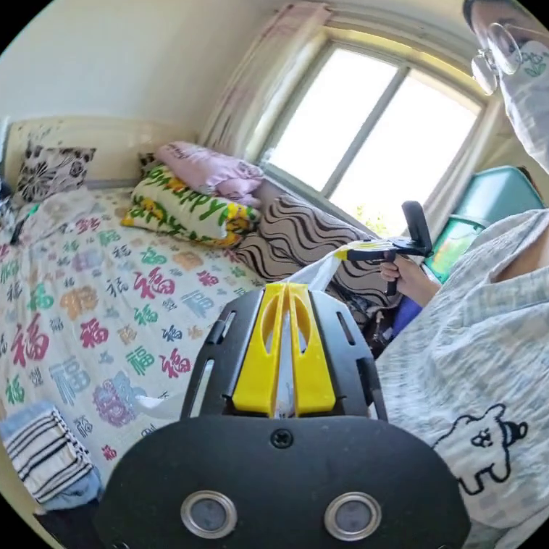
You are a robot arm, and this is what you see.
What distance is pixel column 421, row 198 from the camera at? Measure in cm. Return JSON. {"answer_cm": 105.6}
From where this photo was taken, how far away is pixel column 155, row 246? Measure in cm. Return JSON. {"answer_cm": 112.6}
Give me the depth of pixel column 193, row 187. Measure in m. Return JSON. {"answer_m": 1.224}
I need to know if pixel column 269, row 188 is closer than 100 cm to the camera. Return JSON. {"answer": false}
